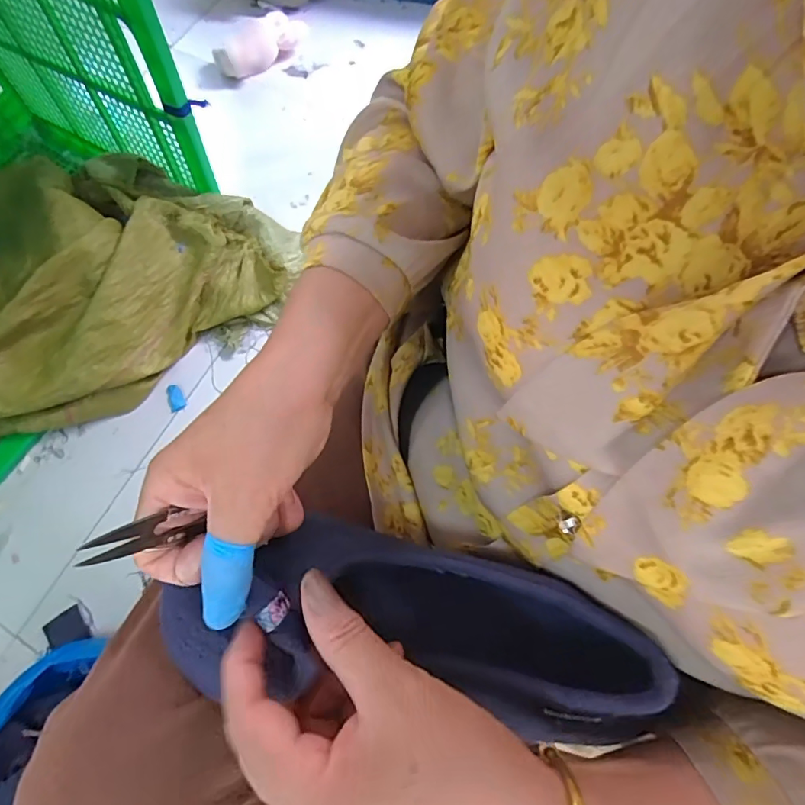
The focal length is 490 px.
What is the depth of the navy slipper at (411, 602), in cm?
24.3
